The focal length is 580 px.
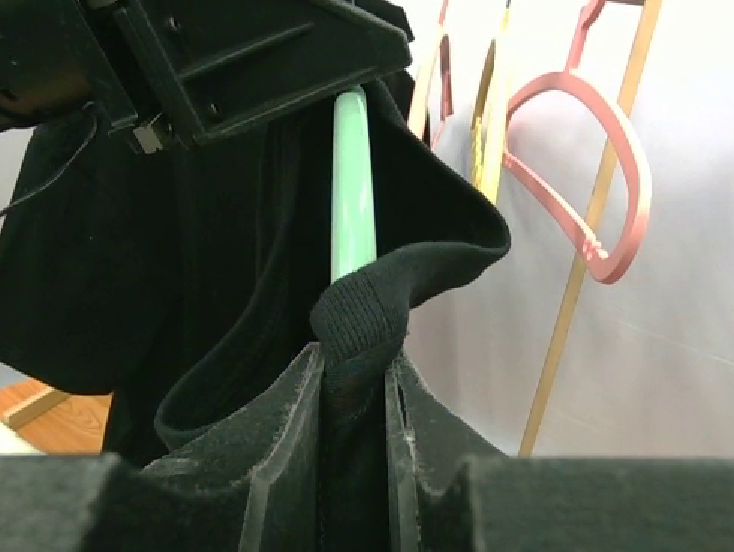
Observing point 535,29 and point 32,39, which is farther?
point 535,29

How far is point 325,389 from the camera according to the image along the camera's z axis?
0.361 feet

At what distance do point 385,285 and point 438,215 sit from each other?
11.1 cm

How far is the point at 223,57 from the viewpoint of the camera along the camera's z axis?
0.653 feet

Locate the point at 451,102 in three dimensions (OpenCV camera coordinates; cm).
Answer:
(10.1, -20.6, 69.2)

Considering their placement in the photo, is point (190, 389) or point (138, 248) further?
point (138, 248)

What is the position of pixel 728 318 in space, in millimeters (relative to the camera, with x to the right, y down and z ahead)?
(386, 45, 606)

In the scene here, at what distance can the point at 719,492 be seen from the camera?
33 millimetres

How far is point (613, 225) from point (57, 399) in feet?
2.405

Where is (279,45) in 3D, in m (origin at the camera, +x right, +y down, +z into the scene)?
(-0.031, -0.080, 0.205)

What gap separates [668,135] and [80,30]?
59.2 cm

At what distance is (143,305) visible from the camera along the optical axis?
0.537m

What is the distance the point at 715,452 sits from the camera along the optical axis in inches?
25.40

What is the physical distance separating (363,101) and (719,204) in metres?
0.526

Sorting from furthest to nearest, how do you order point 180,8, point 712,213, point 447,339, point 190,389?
point 447,339 → point 712,213 → point 190,389 → point 180,8

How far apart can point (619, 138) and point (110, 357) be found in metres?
0.459

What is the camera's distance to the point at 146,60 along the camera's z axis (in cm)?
18.8

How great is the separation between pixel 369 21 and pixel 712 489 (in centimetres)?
19.9

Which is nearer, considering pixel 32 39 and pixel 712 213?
pixel 32 39

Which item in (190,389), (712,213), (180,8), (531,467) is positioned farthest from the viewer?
(712,213)

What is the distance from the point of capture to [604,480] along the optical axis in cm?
3.3

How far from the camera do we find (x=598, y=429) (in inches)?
28.56

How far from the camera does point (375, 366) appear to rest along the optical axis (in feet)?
0.405
